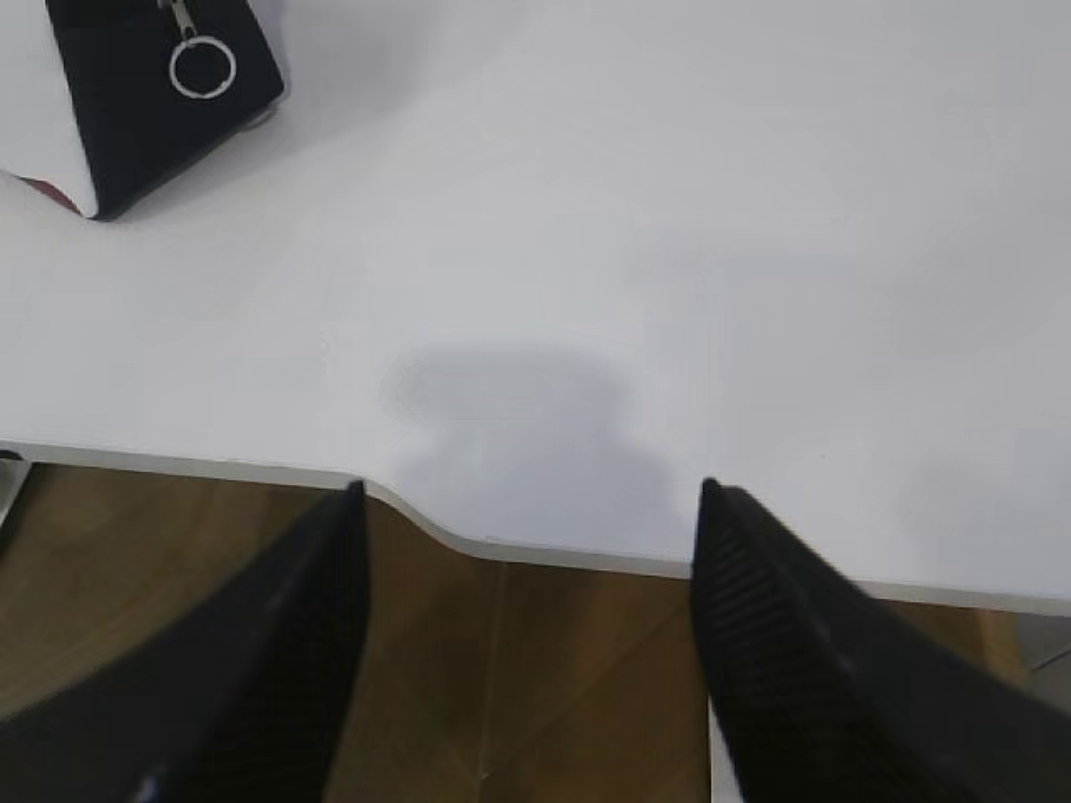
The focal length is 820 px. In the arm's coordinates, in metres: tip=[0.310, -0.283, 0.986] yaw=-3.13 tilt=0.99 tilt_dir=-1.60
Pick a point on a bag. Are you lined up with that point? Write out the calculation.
Bag: at (121, 91)
Going straight down, the gripper lands at: (486, 749)
Gap right in the image ≈ -0.172 m
Gap up in the image ≈ 0.268 m
Image right, in the arm's axes = (cos(yaw), sin(yaw)) = (cos(-3.13), sin(-3.13)) = (-1.000, -0.012)
Image up, in the arm's axes = (-sin(yaw), cos(yaw)) = (0.012, -1.000)
Move = gap right · image right + gap up · image up = -0.172 · (-1.000, -0.012) + 0.268 · (0.012, -1.000) = (0.175, -0.266) m
Goal = tip + move = (0.310, -0.283) + (0.175, -0.266) = (0.485, -0.549) m
Length of the move = √(0.175² + (-0.266)²) = 0.318 m
Lined up (within 0.02 m)? 0.318 ≥ 0.02, so no
